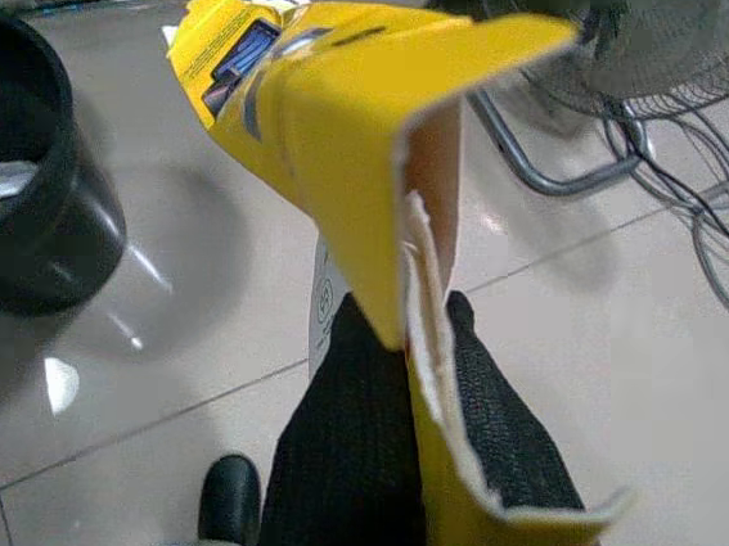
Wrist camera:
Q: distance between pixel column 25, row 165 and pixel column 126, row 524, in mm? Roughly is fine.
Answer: ~462 mm.
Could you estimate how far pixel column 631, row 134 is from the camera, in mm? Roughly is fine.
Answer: ~901 mm.
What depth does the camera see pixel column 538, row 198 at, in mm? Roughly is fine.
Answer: ~849 mm.
